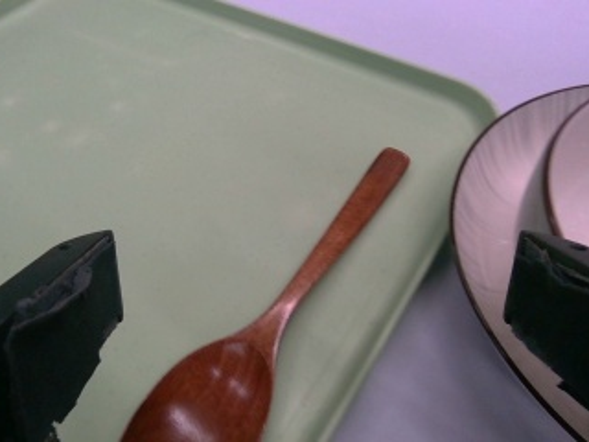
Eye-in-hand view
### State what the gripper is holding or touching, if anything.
The gripper isn't holding anything.

### When you look at this picture and think about how far things are from the camera, which would you say is nearer, the wooden spoon at pixel 275,323 or the spot at 273,157?
the wooden spoon at pixel 275,323

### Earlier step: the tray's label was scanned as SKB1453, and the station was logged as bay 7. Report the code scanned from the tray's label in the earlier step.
SKB1453

### Which is at less depth: the spot at 282,347 or the spot at 254,109?
the spot at 282,347

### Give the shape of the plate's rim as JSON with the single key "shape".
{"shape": "round"}

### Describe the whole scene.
A brown wooden spoon lies on a light green tray with a raised edge. To the right, a pale round plate with a dark rim has another pale, dark-rimmed dish on it, and the surface behind looks pale lavender. Two dark gripper fingers show at the left and right edges of the photo.

